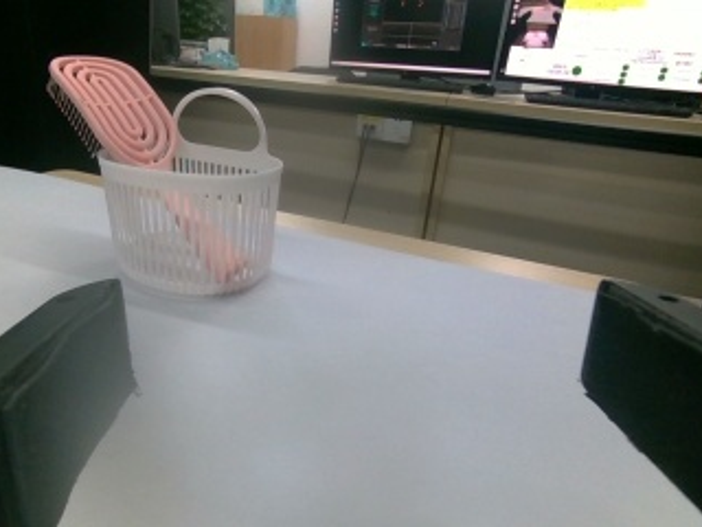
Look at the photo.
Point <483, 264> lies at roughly 50.8 centimeters from the camera.
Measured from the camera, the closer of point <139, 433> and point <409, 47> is point <139, 433>.
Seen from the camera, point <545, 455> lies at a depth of 24.1 centimeters.
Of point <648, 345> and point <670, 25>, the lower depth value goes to point <648, 345>.
